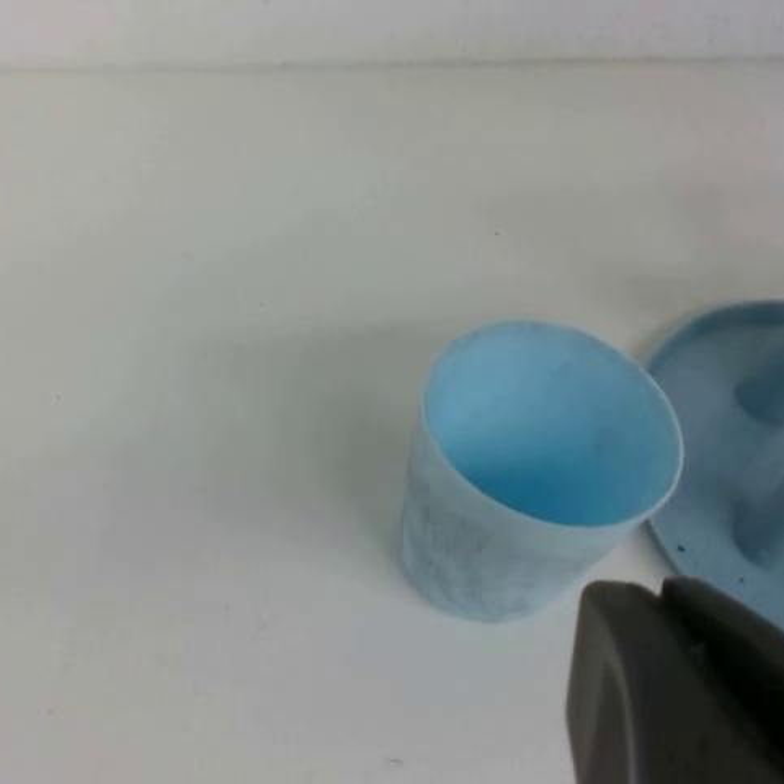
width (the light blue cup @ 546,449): 10.9 centimetres
